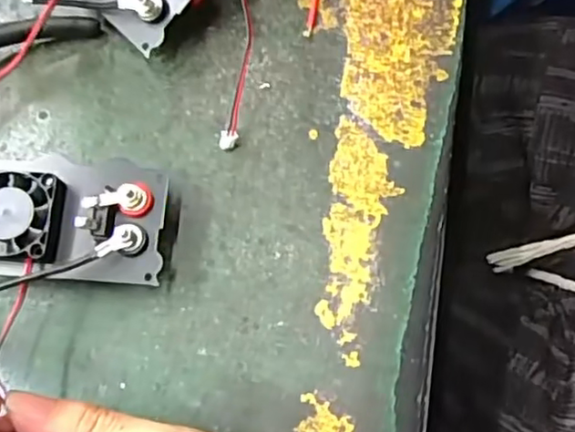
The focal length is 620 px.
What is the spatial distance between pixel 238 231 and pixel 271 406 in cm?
8.5

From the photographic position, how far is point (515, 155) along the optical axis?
442mm

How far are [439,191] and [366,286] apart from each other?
2.35 inches

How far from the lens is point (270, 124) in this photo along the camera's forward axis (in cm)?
31.8

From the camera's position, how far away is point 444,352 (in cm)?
39.9

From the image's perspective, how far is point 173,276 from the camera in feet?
0.98

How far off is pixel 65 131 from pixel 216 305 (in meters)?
0.12

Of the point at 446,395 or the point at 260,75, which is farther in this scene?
the point at 446,395

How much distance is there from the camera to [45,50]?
335 mm

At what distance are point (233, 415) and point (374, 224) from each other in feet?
0.36

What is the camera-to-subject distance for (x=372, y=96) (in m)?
0.32

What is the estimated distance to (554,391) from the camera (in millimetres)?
358

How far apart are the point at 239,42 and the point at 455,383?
0.25 m

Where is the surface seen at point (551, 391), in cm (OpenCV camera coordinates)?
(15.6, 10.3, 35.5)

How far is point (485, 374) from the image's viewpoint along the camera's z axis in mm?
381

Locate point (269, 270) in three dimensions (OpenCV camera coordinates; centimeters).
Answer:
(-0.9, 2.6, 29.7)

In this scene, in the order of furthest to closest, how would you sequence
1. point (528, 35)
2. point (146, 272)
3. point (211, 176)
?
point (528, 35), point (211, 176), point (146, 272)

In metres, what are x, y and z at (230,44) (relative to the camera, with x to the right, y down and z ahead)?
(-0.030, -0.091, 0.332)

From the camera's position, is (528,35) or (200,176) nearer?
(200,176)

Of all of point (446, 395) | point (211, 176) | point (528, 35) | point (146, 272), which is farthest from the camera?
point (528, 35)

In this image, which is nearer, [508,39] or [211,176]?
[211,176]

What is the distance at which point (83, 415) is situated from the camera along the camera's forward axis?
0.699 ft

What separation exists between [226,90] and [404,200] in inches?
4.25
